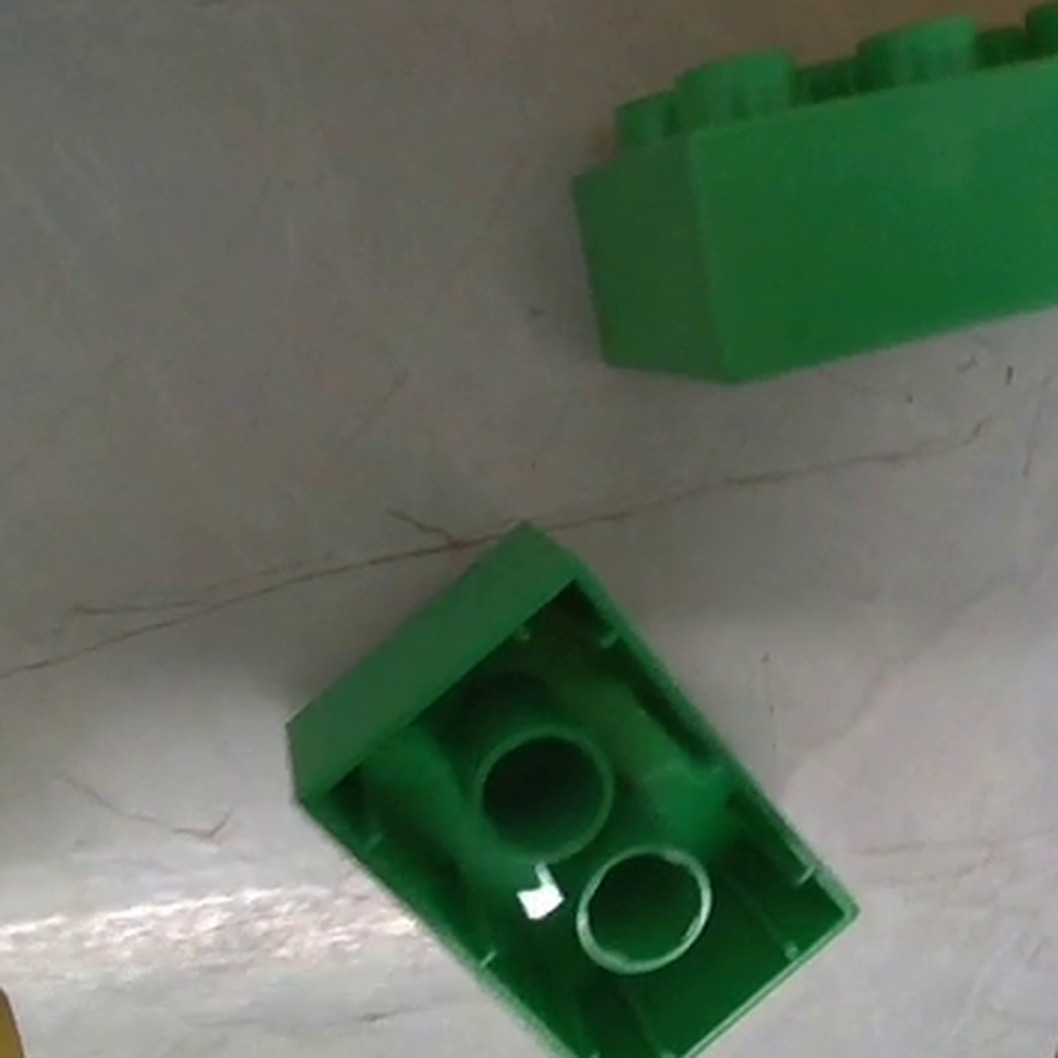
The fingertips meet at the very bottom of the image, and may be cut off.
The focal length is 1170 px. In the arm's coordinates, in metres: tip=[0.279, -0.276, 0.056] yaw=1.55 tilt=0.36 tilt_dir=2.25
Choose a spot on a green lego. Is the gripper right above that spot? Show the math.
Green lego: at (940, 179)
Where the gripper would land: (493, 956)
Offset right in the image ≈ 0.034 m
Offset up in the image ≈ 0.067 m
Image right, in the arm's axes = (cos(yaw), sin(yaw)) = (cos(1.55), sin(1.55)) = (0.021, 1.000)
Image up, in the arm's axes = (-sin(yaw), cos(yaw)) = (-1.000, 0.021)
Move = offset right × image right + offset up × image up = 0.034 × (0.021, 1.000) + 0.067 × (-1.000, 0.021) = (-0.066, 0.035) m
Target = tip + move = (0.279, -0.276) + (-0.066, 0.035) = (0.213, -0.241) m
Length of the move = √((-0.066)² + 0.035²) = 0.075 m
Lined up (within 0.02 m)? 0.075 ≥ 0.02, so no
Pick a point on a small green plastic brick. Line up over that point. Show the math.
Small green plastic brick: at (509, 759)
Where the gripper would land: (493, 956)
Offset right in the image ≈ 0.004 m
Offset up in the image ≈ 0.017 m
Image right, in the arm's axes = (cos(yaw), sin(yaw)) = (cos(1.55), sin(1.55)) = (0.021, 1.000)
Image up, in the arm's axes = (-sin(yaw), cos(yaw)) = (-1.000, 0.021)
Move = offset right × image right + offset up × image up = 0.004 × (0.021, 1.000) + 0.017 × (-1.000, 0.021) = (-0.017, 0.004) m
Target = tip + move = (0.279, -0.276) + (-0.017, 0.004) = (0.262, -0.272) m
Length of the move = √((-0.017)² + 0.004²) = 0.017 m
Lined up to begin with (within 0.02 m)? 0.017 < 0.02, so yes
